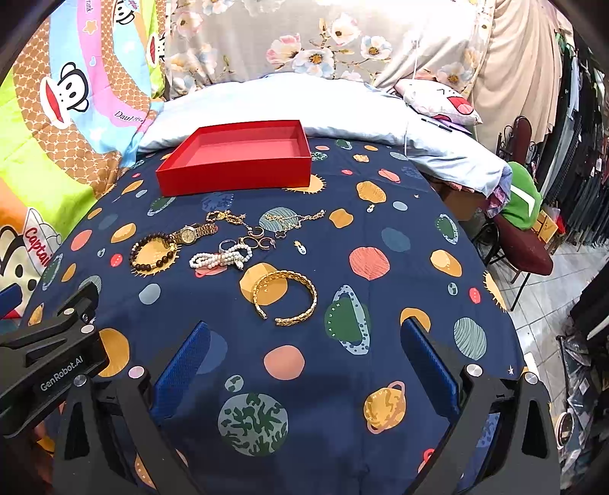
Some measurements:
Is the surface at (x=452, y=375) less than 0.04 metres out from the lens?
no
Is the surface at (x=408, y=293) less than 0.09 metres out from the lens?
no
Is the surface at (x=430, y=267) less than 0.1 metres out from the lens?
no
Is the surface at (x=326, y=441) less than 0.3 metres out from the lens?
yes
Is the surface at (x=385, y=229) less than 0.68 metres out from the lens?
yes
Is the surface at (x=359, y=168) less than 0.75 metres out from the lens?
yes
